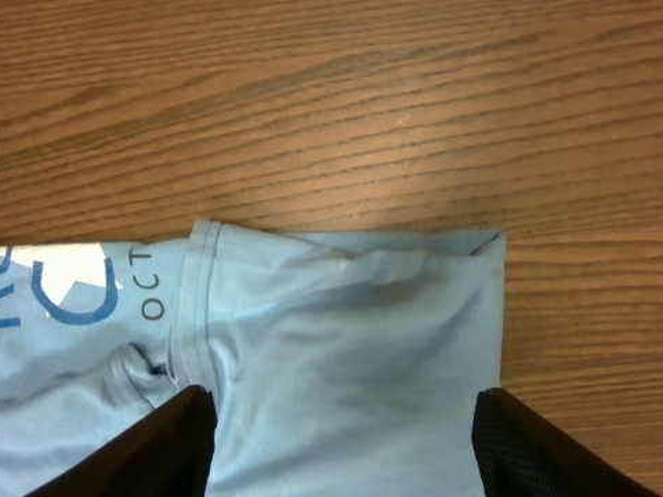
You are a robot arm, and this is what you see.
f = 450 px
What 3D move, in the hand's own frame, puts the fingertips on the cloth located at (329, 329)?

left by 0.009 m; down by 0.089 m; forward by 0.157 m

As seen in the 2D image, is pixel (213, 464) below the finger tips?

yes

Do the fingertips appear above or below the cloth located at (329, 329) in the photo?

below

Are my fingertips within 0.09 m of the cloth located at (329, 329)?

no

